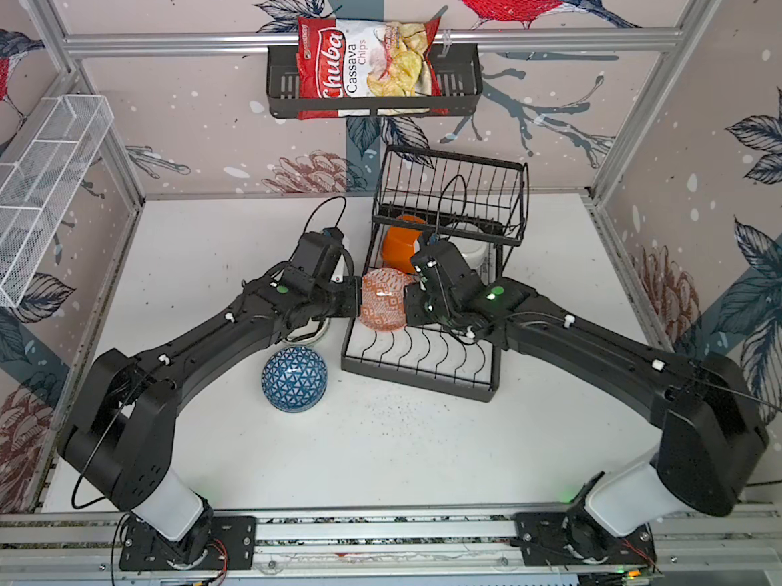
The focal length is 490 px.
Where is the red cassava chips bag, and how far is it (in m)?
(337, 59), 0.879 m
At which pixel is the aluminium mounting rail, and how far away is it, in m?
(327, 540), 0.760 m
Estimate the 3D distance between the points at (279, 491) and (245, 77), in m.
0.800
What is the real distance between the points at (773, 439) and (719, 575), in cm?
22.9
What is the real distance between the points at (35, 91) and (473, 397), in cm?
99.4
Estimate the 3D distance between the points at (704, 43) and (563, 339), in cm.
76.7
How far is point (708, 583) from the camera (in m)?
0.722
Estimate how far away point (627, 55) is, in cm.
98.5
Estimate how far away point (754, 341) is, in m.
0.802
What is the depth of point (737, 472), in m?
0.444
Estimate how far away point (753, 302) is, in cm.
79.8
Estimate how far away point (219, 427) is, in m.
0.862
